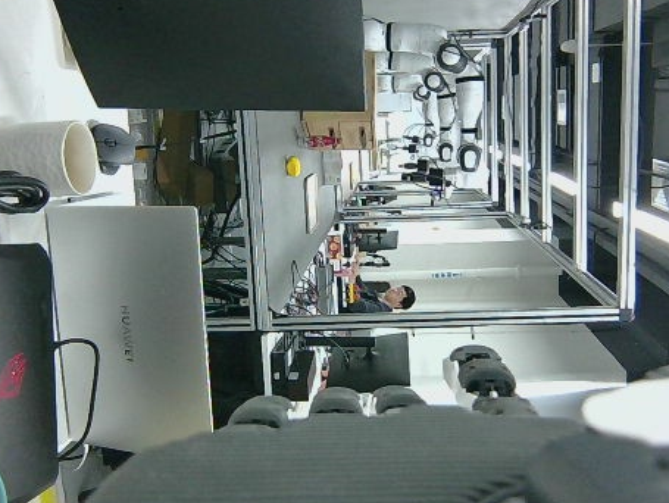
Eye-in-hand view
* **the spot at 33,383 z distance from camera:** 0.748 m.
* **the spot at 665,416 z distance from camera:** 0.092 m.
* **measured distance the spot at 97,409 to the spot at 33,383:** 0.163 m.
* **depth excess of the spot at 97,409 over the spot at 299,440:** 0.801 m.
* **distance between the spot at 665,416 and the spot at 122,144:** 0.840 m.
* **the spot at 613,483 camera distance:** 0.074 m.
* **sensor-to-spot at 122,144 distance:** 0.857 m.
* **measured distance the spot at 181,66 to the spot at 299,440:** 0.756 m.
